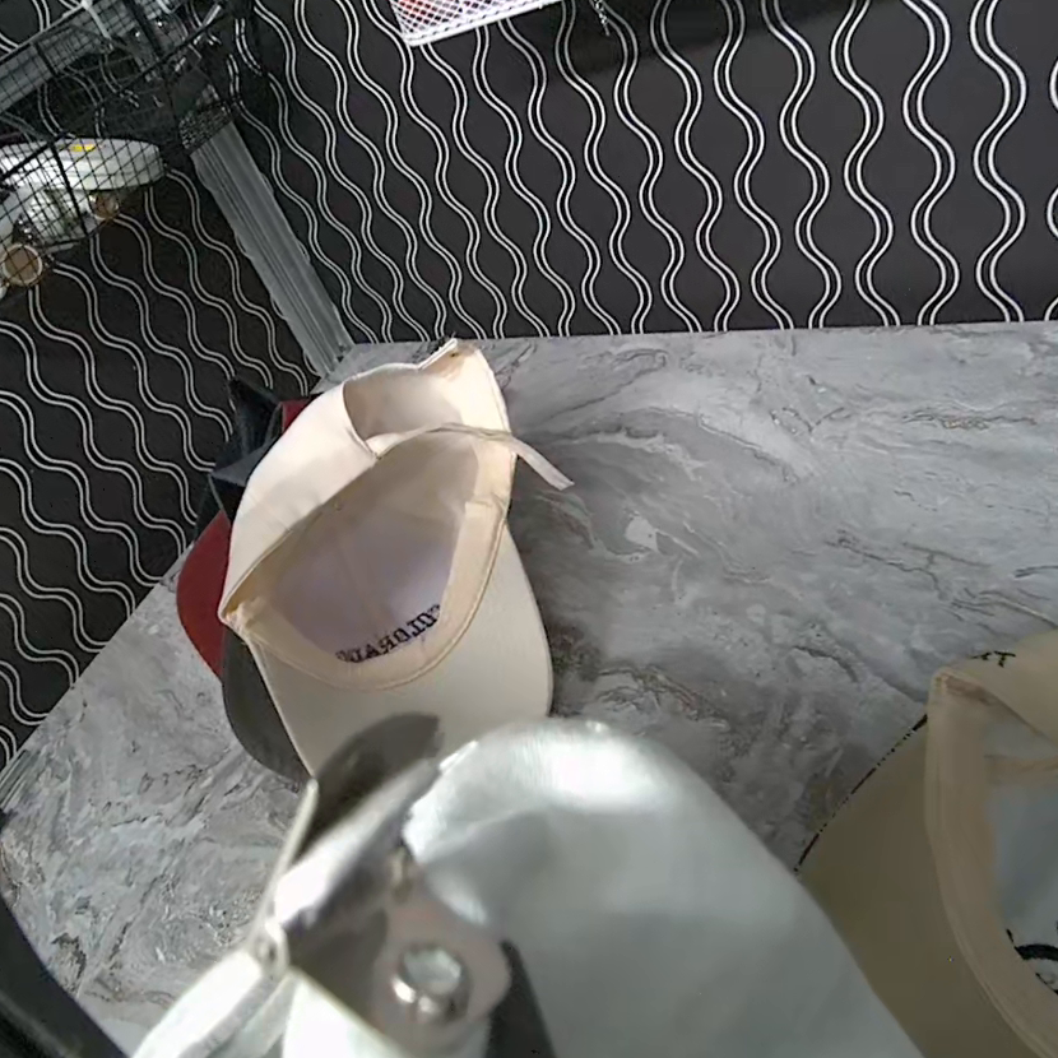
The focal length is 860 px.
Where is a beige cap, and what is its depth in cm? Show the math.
Position in the image: (375, 601)
Edges: (225, 623), (505, 526)
Size in pixels = √((505 - 225)² + (623 - 526)²) = 296 px
Physical size ≈ 18.0 cm
Distance = focal length · physical size / size in pixels = 860 · 18.0 / 296 = 52.3 cm
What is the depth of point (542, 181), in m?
0.769
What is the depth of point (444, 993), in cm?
7.6
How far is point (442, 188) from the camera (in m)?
0.837
